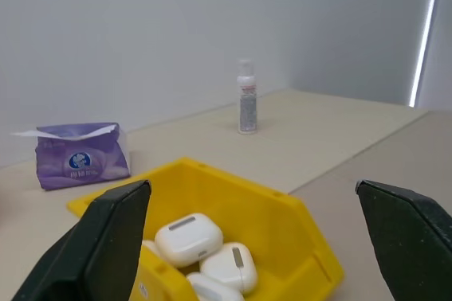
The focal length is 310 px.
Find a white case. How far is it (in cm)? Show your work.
Position in the image: (186, 241)
Endpoints: (161, 252), (217, 226)
Size in the image = √((217 − 161)² + (252 − 226)²) = 62 px
Actual size ≈ 5.0 cm
Distance = focal length × actual size / size in the image = 310 × 5.0 / 62 = 25.0 cm
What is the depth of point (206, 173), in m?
0.277
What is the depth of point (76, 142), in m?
0.420
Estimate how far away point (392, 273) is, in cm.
8.2
